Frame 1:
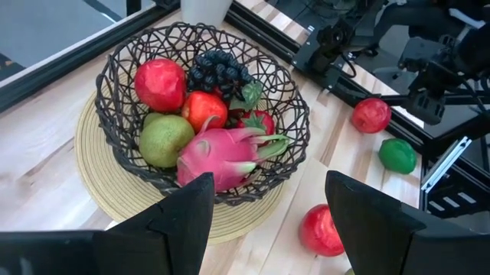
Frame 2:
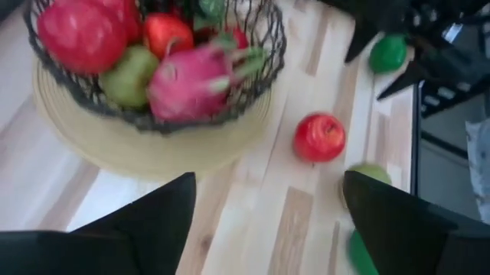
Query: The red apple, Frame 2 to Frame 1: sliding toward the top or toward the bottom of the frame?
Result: toward the top
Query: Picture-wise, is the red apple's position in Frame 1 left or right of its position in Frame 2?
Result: left
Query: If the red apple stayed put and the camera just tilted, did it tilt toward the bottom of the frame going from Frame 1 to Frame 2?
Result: no
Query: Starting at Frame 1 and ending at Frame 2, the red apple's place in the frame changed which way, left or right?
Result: right
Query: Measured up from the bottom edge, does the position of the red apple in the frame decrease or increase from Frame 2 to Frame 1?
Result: increase
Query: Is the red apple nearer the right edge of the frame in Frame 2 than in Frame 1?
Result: yes
